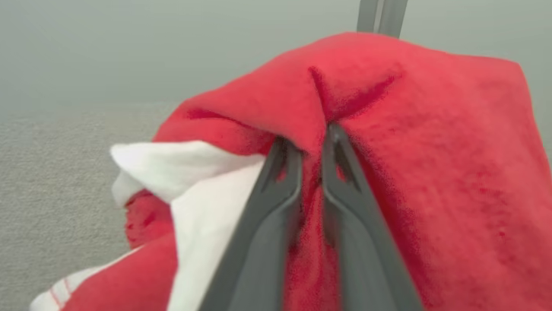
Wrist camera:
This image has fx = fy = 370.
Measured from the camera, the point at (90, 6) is 57.8 centimetres away.
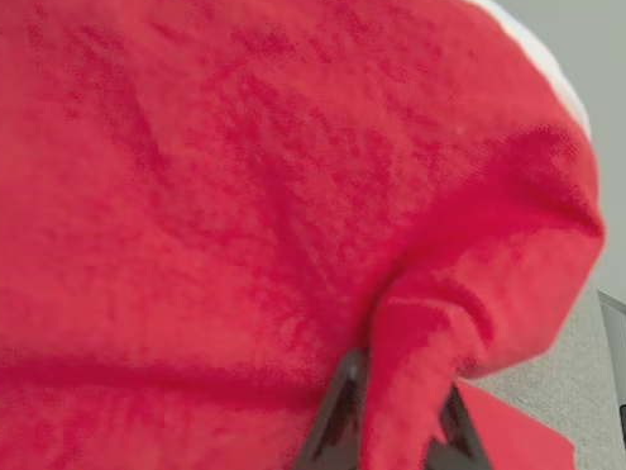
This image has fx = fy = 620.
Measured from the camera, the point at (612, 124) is 62.5 centimetres away.
